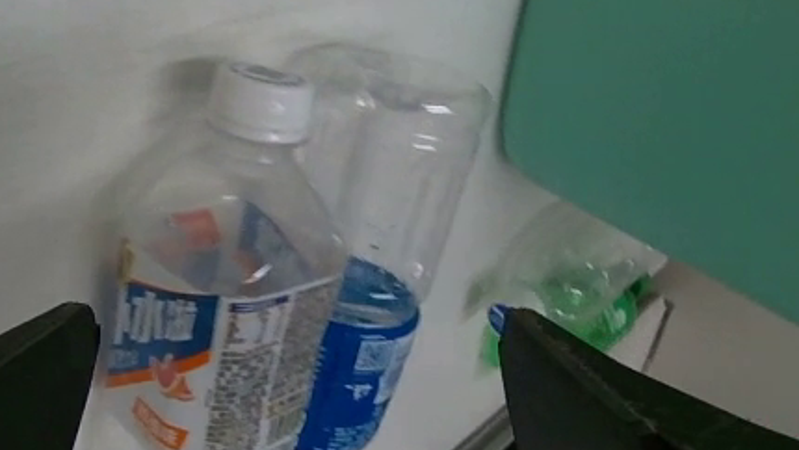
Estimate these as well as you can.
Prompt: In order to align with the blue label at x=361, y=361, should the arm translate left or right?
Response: Right.

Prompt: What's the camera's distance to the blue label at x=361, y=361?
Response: 28.6 centimeters.

